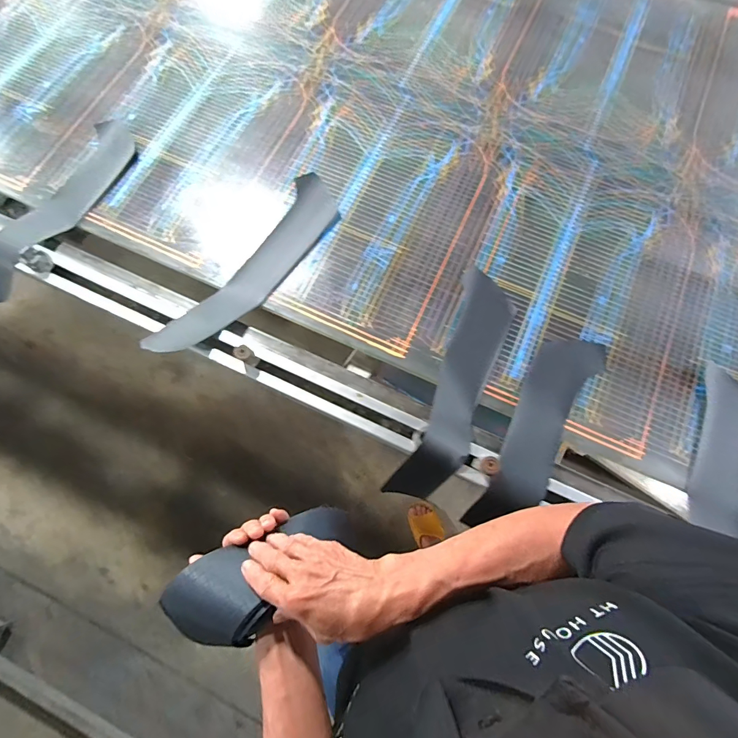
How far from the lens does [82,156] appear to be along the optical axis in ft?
2.323

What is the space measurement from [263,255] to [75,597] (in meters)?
1.177

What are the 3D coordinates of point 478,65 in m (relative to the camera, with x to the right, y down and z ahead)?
(0.218, -0.603, 0.775)

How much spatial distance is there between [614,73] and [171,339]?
0.978 meters

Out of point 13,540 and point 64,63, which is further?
point 13,540

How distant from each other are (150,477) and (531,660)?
1.307 meters

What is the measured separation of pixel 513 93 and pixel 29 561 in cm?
173.9

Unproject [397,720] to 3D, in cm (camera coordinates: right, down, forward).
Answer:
(1.8, 22.3, 24.7)

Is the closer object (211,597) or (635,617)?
(635,617)

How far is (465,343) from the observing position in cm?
62.6

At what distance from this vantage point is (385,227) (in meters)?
0.683

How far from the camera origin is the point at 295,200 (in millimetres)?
700

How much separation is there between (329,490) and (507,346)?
0.848 metres

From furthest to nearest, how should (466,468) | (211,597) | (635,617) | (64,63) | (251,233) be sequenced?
(64,63) → (251,233) → (466,468) → (211,597) → (635,617)

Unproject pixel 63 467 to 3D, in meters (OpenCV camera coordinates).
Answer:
(-0.932, 0.300, 1.189)

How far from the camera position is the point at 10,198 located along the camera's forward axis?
26.74 inches

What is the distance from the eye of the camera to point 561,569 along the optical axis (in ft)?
1.136

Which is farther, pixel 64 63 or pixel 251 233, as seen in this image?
pixel 64 63

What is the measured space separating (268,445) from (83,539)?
60.6 centimetres

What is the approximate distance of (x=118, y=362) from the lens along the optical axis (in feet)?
4.436

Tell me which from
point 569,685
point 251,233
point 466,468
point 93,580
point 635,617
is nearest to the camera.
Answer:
point 569,685

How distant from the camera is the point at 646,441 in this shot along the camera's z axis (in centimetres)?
57.7

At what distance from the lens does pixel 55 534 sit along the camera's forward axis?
117.5cm
